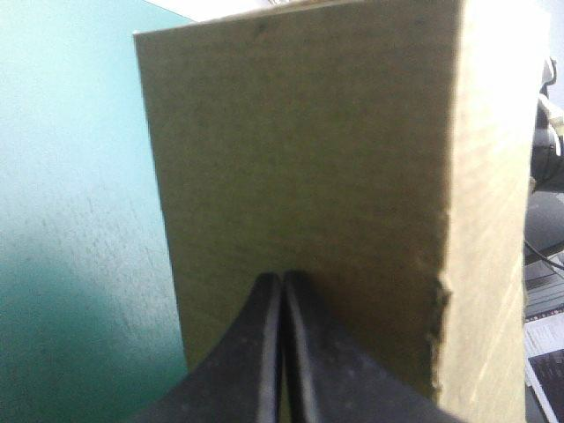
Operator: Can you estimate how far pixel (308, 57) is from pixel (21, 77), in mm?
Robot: 386 mm
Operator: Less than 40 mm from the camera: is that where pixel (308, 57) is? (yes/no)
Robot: no
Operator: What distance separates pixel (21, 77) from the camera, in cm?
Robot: 40 cm
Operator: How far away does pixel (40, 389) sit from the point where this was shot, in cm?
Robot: 30 cm
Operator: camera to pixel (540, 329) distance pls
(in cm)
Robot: 208 cm
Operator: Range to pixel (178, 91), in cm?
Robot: 13 cm
